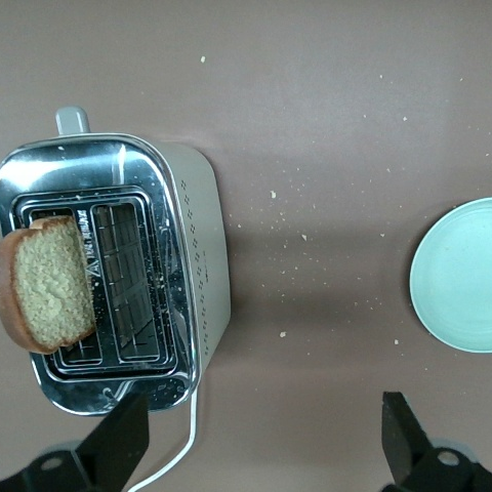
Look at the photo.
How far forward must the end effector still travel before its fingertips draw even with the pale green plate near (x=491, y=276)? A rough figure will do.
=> The pale green plate near (x=491, y=276): 340 mm.
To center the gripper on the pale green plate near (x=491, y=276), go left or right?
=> Pretty sure it's right.
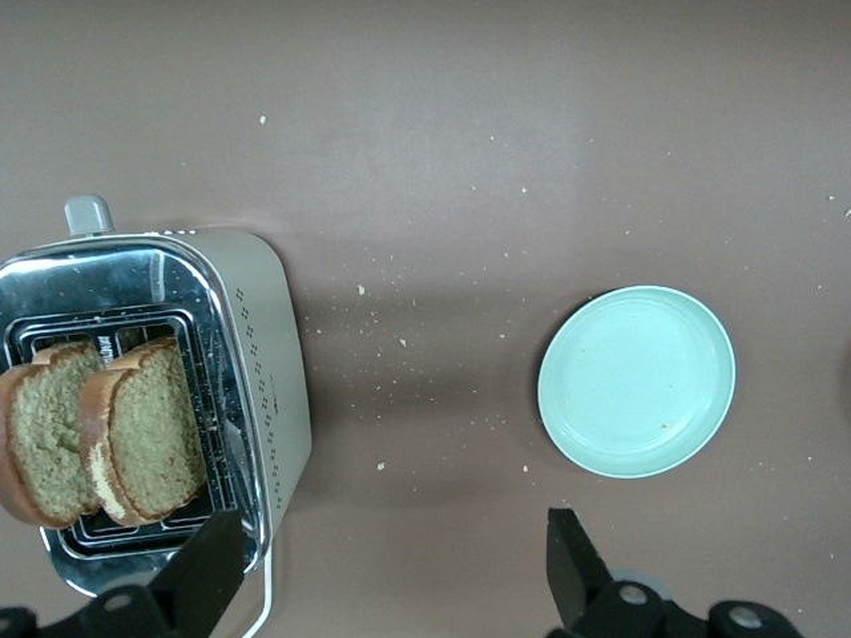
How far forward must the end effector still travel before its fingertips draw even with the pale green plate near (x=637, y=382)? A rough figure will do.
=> The pale green plate near (x=637, y=382): 359 mm.
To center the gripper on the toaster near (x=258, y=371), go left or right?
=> Pretty sure it's left.
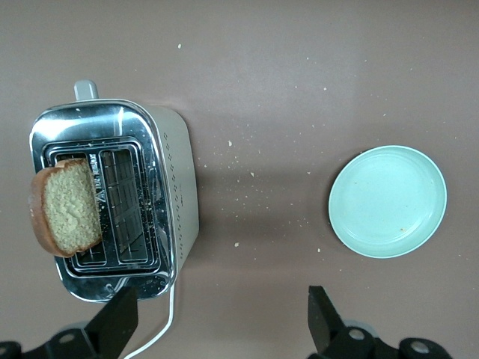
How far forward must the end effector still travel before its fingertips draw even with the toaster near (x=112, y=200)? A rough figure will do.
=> The toaster near (x=112, y=200): 184 mm.
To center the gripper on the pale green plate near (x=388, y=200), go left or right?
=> Pretty sure it's right.
